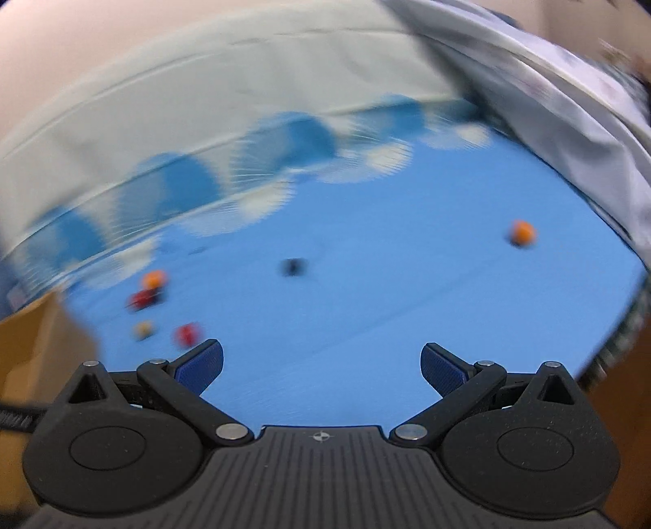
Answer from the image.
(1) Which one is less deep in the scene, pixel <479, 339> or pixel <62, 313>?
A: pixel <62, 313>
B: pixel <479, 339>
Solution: B: pixel <479, 339>
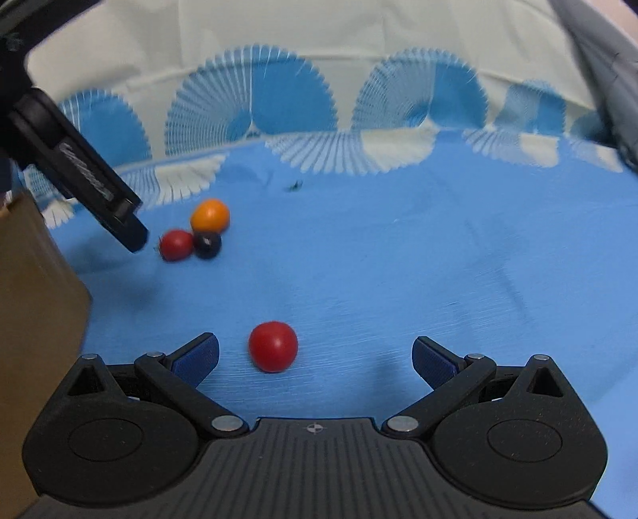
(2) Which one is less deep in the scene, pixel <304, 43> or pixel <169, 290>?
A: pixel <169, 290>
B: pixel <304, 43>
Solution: A: pixel <169, 290>
